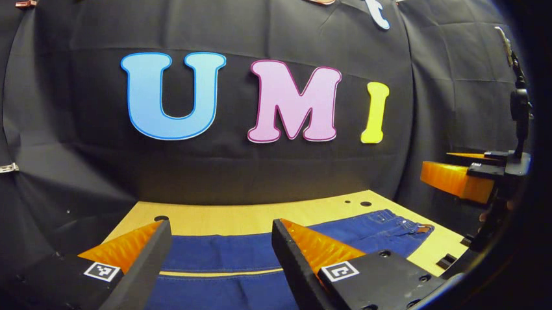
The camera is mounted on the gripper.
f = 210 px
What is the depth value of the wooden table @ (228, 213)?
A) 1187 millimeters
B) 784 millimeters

B

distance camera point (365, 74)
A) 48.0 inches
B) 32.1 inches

B

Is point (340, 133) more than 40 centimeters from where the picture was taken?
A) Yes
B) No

A

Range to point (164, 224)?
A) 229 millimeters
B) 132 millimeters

B

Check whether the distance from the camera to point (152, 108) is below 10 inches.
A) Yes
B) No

B

